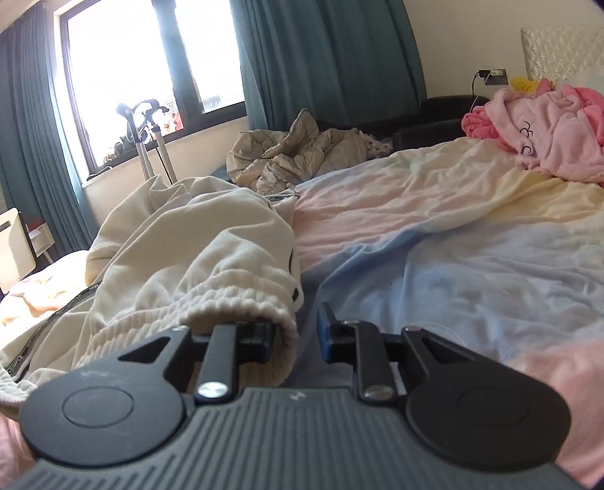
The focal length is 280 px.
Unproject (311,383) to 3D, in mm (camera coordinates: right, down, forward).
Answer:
(11, 99, 180)

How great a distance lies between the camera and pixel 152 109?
106.2cm

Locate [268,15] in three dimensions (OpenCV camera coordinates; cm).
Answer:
(-16.0, -134.9, 126.0)

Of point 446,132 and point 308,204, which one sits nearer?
point 308,204

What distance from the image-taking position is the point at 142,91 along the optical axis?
1.50 m

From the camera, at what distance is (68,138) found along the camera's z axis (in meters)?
1.30

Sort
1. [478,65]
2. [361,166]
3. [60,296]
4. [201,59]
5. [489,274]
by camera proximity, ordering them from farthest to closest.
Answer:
[201,59], [478,65], [361,166], [60,296], [489,274]

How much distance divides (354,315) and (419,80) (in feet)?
6.66

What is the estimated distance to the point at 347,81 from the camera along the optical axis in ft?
5.07

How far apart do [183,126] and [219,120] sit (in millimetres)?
237

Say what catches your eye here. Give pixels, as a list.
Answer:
- gathered elastic hem (245, 305)

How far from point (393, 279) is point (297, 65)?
5.299 feet

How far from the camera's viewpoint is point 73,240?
1.45m

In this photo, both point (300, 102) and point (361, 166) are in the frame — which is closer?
point (361, 166)

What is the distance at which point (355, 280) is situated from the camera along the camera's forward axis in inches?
10.51

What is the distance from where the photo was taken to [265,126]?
1472mm

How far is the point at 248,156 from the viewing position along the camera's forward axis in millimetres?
1312

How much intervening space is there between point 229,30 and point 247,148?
3.162 ft
